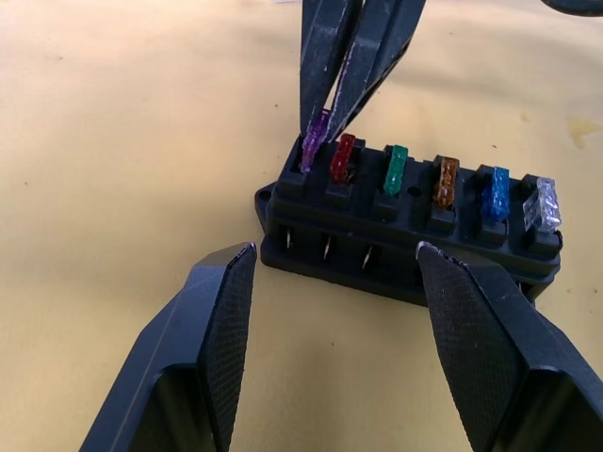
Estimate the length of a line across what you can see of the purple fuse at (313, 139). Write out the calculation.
True size ≈ 2.1 cm
Endpoints: (300, 169), (327, 109)
Apparent size = √((327 - 300)² + (169 - 109)²) = 66 px
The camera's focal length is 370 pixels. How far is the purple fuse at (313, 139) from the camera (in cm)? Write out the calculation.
Depth = focal length · true size / apparent size = 370 · 2.1 / 66 = 11.8 cm
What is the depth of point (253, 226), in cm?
14.6
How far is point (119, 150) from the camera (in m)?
0.164
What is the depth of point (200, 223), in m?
0.145
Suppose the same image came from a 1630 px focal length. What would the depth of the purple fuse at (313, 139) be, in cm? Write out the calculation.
Depth = focal length · true size / apparent size = 1630 · 2.1 / 66 = 51.9 cm
